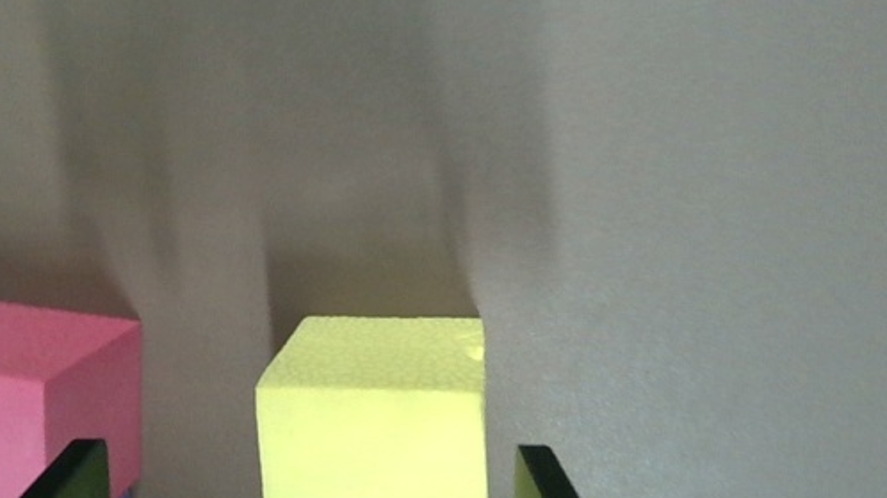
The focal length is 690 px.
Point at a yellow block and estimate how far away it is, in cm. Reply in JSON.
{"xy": [369, 402], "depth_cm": 16.7}
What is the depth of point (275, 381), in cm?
17.4
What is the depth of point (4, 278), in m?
0.248
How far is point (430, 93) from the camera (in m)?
0.215
